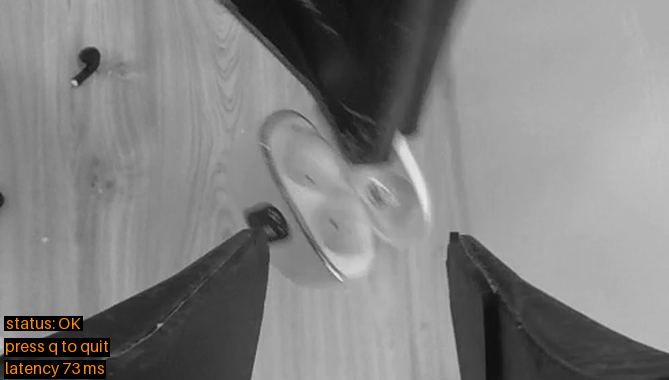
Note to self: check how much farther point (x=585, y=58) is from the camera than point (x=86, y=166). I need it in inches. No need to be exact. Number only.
6

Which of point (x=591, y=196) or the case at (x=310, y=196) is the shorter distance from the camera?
case at (x=310, y=196)

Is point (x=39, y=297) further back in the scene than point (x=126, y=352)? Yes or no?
yes

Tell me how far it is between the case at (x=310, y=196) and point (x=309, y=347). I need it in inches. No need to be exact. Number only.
16

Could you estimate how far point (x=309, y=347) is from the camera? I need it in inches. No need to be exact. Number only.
21

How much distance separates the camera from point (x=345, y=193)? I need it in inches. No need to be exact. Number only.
7

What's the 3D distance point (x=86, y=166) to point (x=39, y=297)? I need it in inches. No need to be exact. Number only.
4

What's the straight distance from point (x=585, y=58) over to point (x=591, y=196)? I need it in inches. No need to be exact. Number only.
6

